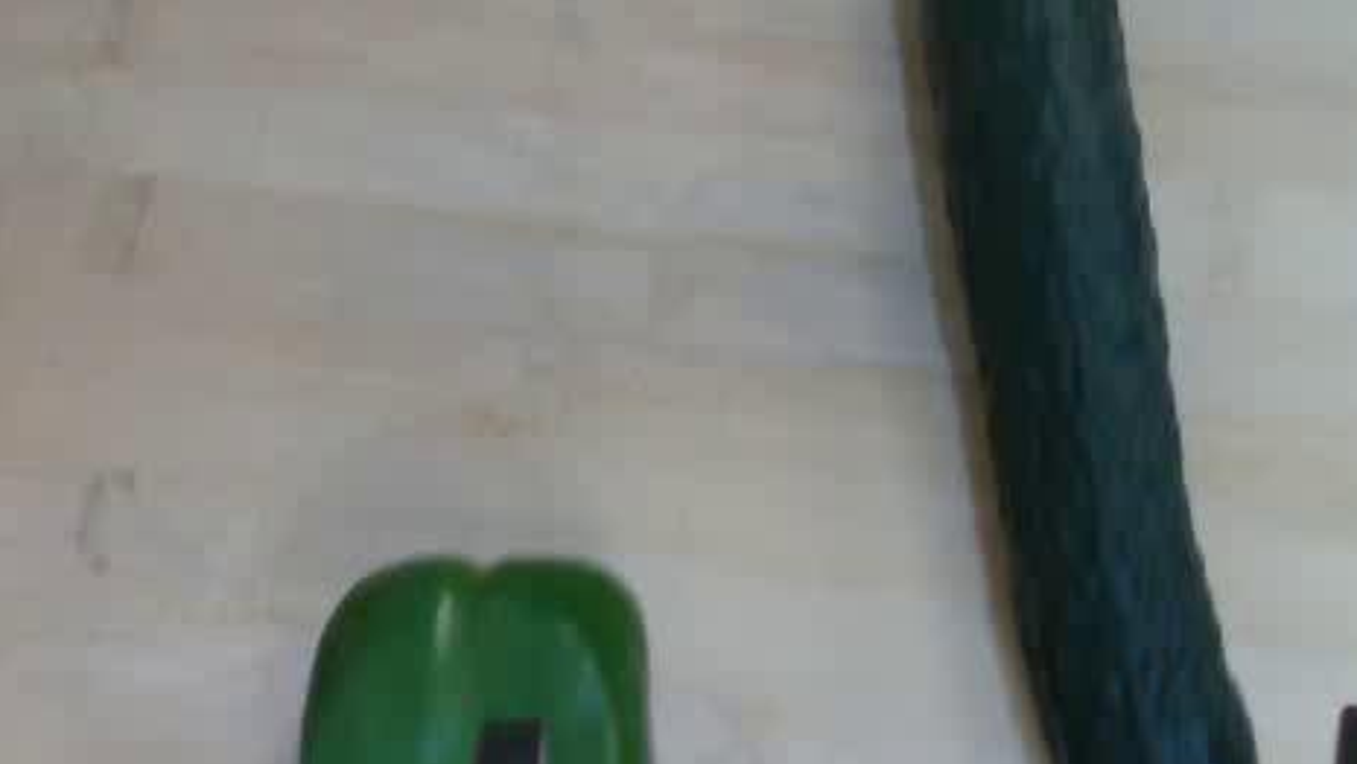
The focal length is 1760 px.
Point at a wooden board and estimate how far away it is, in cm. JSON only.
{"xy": [421, 170], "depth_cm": 39.1}
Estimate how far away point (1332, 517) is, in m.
0.352
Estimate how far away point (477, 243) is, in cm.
38.6
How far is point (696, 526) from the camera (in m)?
0.365
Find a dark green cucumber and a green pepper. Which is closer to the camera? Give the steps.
Dark green cucumber: at (1025, 53), depth ≈ 34.6 cm
Green pepper: at (442, 648), depth ≈ 31.0 cm
Comparison: 31.0 < 34.6
Closer: green pepper
